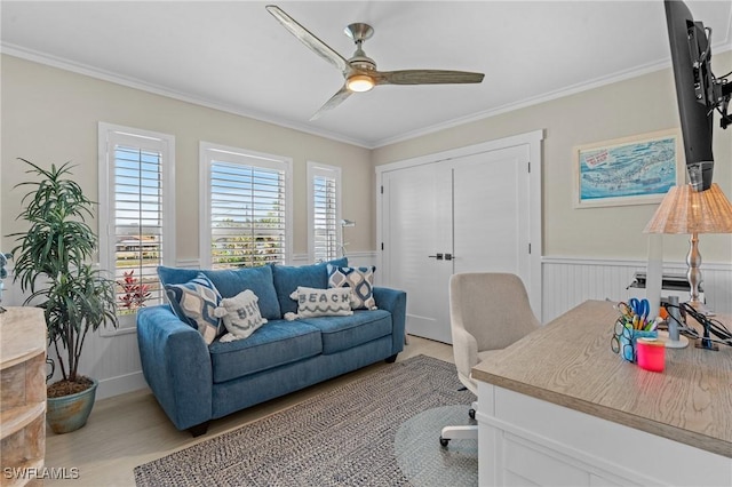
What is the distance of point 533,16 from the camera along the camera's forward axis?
2.13 meters

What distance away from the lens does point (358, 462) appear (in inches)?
77.1

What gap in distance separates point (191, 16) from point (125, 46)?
694 millimetres

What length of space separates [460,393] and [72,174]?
3.39 m

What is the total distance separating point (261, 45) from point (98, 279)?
6.50 feet

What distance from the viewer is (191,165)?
3.31 metres

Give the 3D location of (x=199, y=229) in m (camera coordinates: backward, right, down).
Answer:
(-3.37, -1.57, -0.14)

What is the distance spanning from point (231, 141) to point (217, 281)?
1.50m

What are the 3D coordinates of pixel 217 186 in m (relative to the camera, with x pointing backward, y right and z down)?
(-3.50, -1.45, -0.56)

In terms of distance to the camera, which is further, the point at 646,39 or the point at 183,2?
the point at 646,39

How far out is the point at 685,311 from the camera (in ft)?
4.71

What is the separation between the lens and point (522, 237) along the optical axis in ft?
11.6

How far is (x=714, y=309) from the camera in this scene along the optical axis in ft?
8.42

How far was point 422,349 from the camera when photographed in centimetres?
396

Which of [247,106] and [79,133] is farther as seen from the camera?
[247,106]

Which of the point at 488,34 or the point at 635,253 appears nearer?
the point at 488,34

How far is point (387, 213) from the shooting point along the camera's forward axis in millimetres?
4828

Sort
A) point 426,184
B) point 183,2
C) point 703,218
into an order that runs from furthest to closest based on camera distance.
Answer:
point 426,184 > point 183,2 > point 703,218

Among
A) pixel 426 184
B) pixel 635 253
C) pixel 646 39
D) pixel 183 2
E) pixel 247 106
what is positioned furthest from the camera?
pixel 426 184

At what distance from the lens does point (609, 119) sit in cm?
302

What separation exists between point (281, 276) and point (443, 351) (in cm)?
191

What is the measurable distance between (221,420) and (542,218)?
3214mm

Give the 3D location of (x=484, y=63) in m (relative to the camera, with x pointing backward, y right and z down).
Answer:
(-2.70, 0.90, -1.37)
